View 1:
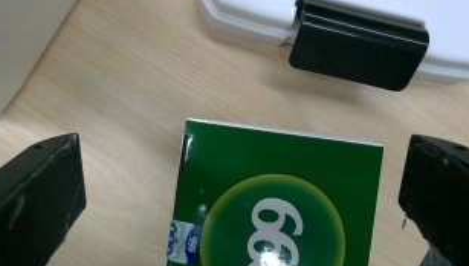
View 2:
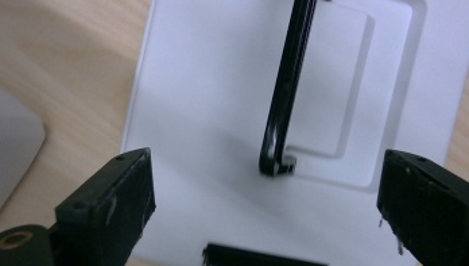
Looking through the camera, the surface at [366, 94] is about 16 cm away.
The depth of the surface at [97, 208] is 6 cm.
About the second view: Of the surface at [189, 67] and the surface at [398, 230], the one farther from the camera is the surface at [189, 67].
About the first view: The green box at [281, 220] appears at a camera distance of 12 cm.
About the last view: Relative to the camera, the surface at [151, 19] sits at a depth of 15 cm.
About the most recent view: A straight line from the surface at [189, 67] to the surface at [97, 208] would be 10 cm long.
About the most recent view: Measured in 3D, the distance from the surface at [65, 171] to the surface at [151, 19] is 10 cm.
